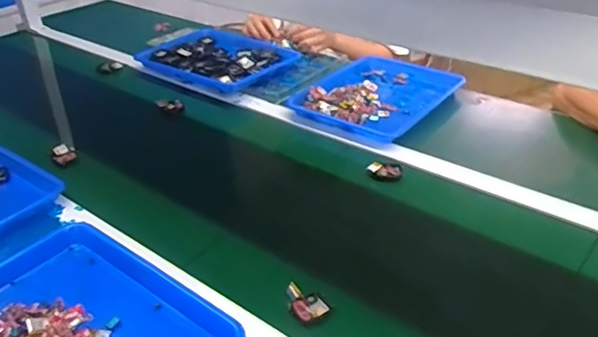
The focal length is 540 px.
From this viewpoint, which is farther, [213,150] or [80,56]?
[80,56]

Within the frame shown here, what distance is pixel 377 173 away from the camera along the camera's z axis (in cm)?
85.4

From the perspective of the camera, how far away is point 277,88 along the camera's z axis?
111.0cm

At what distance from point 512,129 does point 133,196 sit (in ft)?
2.334

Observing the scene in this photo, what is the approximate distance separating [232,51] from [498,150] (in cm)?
61.9

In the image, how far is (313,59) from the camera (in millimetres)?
1215

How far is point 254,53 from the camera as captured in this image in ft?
3.940

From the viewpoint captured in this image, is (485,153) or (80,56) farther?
(80,56)

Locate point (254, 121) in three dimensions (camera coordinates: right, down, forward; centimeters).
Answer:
(-8.8, -9.4, 108.0)

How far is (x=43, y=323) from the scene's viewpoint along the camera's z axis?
1.925ft

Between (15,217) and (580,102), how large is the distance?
3.065 ft

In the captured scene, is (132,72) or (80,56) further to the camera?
(80,56)

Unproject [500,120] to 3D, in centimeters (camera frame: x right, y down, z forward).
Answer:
(38.3, -9.2, 102.8)

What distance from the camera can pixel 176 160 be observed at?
1078mm

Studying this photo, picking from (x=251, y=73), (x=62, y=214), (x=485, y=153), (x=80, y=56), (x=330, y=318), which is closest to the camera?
(x=330, y=318)

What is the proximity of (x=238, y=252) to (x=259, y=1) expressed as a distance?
1.213 ft

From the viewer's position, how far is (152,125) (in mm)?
1066

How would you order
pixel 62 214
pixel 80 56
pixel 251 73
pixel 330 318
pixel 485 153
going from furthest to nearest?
pixel 80 56 > pixel 251 73 > pixel 485 153 > pixel 62 214 > pixel 330 318

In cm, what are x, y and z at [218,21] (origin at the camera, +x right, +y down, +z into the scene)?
(-35.2, -64.2, 237.8)

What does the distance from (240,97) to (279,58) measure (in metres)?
0.154

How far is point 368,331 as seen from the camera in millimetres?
590

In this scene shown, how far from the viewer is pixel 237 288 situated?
0.665 meters

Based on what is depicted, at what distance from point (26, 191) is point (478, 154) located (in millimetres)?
773
